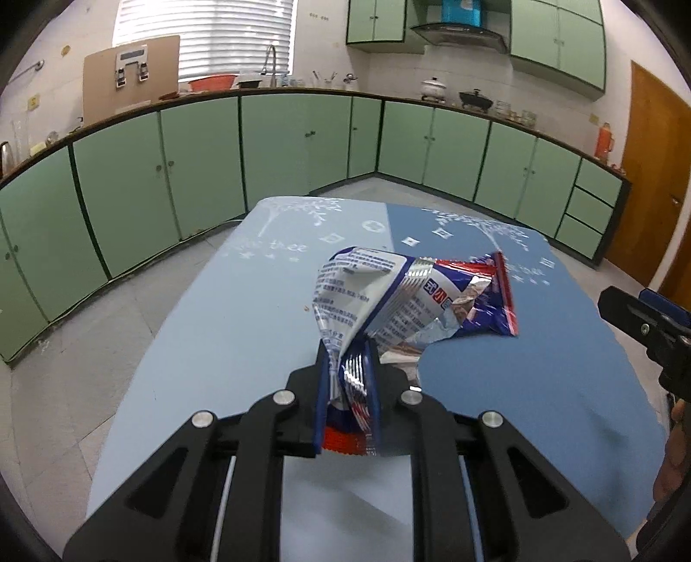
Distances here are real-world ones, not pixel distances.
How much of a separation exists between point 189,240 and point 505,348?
1439mm

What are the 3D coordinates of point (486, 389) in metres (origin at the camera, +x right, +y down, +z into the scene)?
(0.111, 0.084, 0.179)

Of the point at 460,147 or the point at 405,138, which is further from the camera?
the point at 405,138

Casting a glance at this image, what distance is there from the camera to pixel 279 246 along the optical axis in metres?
0.322

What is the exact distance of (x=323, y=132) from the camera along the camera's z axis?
1.584 metres

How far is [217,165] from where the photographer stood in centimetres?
114.2

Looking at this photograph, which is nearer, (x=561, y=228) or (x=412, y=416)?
(x=412, y=416)

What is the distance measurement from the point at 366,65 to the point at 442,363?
10.300 ft

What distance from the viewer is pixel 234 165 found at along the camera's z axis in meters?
1.222

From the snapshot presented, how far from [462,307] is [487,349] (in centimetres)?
11.4

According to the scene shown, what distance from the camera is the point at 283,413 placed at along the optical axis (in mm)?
71

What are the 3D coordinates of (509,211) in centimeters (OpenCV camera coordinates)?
(124.9, -55.8, 171.9)

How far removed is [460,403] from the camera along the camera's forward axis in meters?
0.170

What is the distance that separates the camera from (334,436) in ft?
0.355

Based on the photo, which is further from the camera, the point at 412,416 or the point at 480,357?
the point at 480,357

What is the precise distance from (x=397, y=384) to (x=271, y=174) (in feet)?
5.201

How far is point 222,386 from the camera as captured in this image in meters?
0.172

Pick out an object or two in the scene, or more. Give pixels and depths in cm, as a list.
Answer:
- crumpled wrapper (406,298): 12.2 cm
